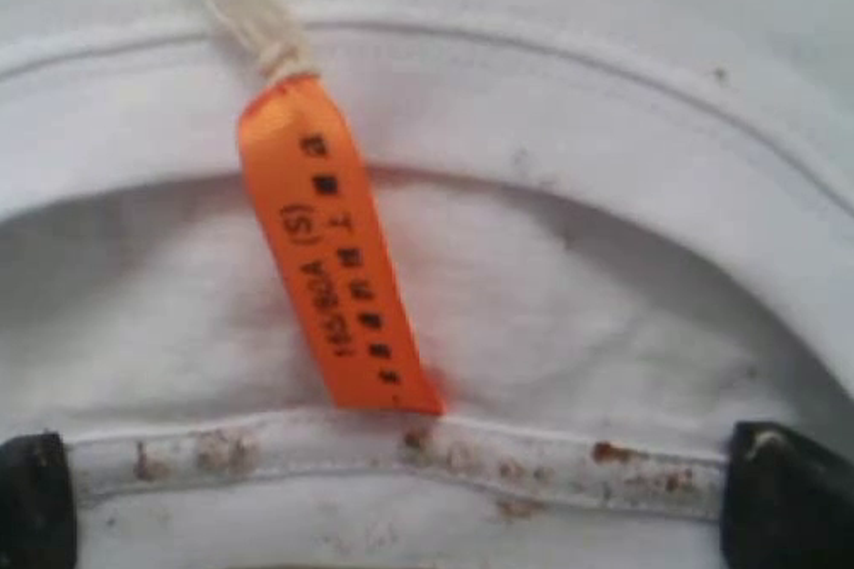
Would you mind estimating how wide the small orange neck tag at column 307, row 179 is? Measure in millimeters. 14 millimeters or so.
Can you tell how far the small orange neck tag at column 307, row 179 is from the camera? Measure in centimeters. Maybe 10.2 centimeters.
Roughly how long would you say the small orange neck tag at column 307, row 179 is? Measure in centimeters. It comes to about 4.7 centimeters.
